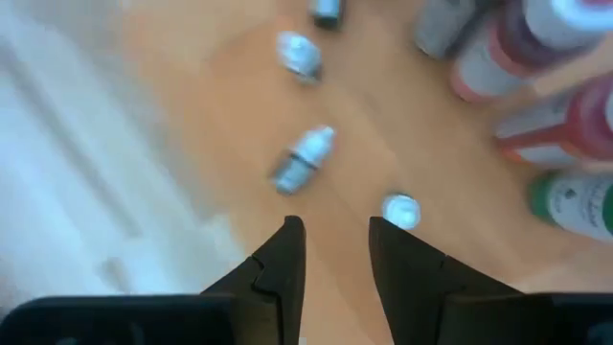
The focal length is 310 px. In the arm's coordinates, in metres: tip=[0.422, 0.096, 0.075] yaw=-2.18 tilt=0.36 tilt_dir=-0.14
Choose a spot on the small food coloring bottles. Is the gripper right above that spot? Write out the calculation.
Small food coloring bottles: pixel (301, 160)
Where the gripper would land: (348, 198)
Error right in the image ≈ -0.027 m
Error up in the image ≈ 0.024 m
Image right, in the arm's axes = (cos(yaw), sin(yaw)) = (cos(-2.18), sin(-2.18)) = (-0.572, -0.820)
Image up, in the arm's axes = (-sin(yaw), cos(yaw)) = (0.820, -0.572)
Move = error right × image right + error up × image up = -0.027 × (-0.572, -0.820) + 0.024 × (0.820, -0.572) = (0.035, 0.008) m
New position = tip + move = (0.422, 0.096) + (0.035, 0.008) = (0.457, 0.104) m
Distance to move = √(0.035² + 0.008²) = 0.036 m
Lined up (within 0.02 m)? 0.036 ≥ 0.02, so no
